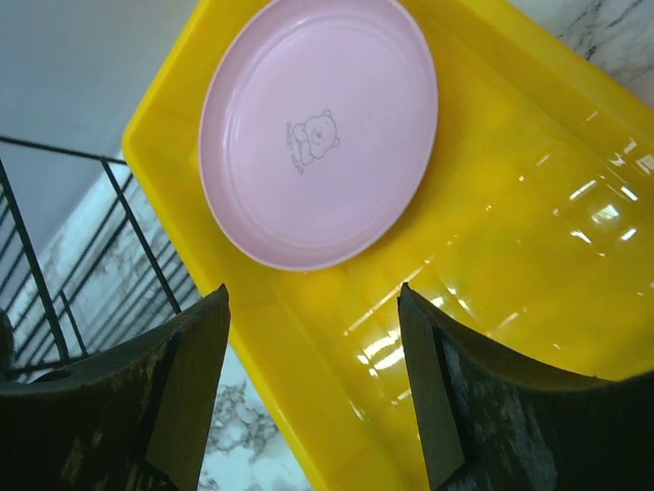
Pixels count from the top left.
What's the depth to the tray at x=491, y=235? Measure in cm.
24.3 centimetres.
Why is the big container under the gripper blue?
It's yellow, not blue.
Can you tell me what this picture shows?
A gripper's two dark fingers are held over a glossy container with a round dish bearing a small bear drawing in it, next to a wire rack on a marbled surface.
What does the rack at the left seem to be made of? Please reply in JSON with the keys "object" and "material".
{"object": "rack", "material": "dark metal wire"}
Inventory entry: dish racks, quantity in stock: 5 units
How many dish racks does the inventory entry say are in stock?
The entry lists 5 units in stock.
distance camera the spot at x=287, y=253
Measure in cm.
30.0 centimetres.
